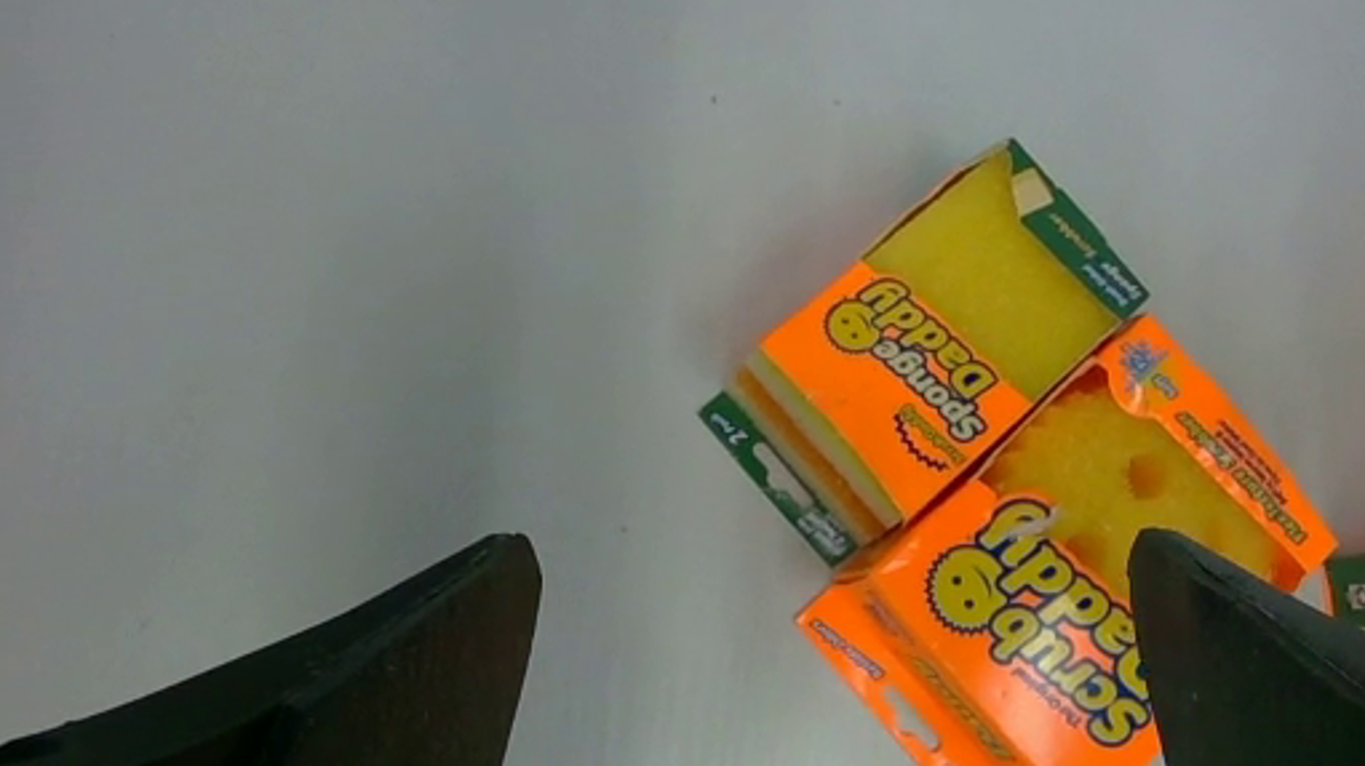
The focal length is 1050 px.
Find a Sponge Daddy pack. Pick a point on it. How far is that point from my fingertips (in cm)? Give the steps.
Where the fingertips would meet: at (829, 560), depth: about 14.9 cm
Sponge Daddy pack: at (984, 631), depth: about 31.3 cm
Forward = object depth - fingertip depth = 31.3 - 14.9 = 16.4 cm
Right of the fingertips: about 4.7 cm
Down from the fingertips: about 4.2 cm
Straight-line distance = sqrt(forward^2 + right^2 + down^2) = sqrt(16.4^2 + 4.7^2 + 4.2^2) = 17.6 cm
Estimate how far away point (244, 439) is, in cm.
31.2
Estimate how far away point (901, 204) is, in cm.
37.8
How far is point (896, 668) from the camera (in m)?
0.340
